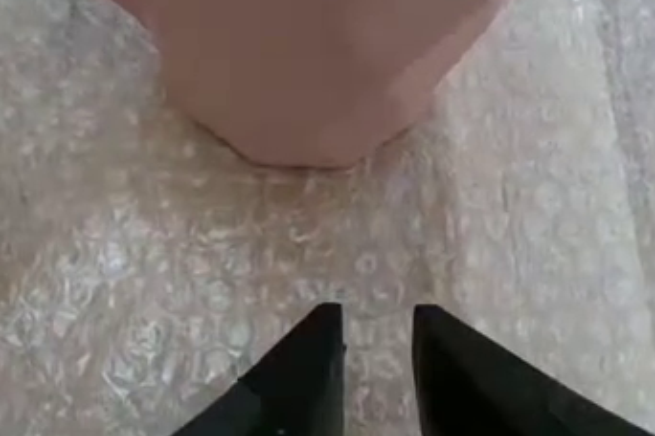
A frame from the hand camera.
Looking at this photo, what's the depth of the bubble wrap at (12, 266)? 14.3 cm
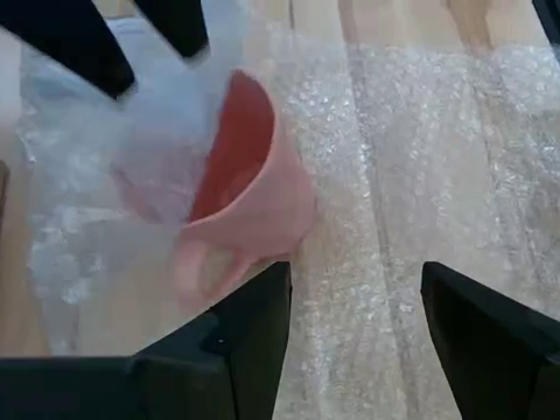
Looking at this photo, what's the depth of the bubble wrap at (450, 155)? 25.3 cm
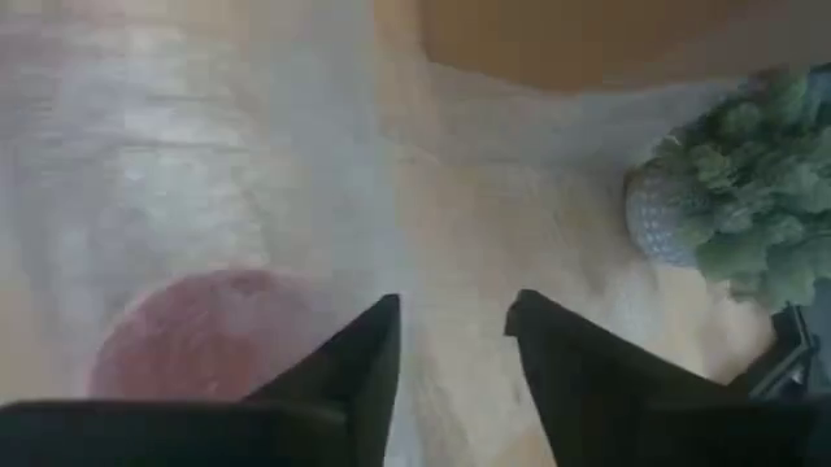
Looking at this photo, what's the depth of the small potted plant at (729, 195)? 26.1 cm
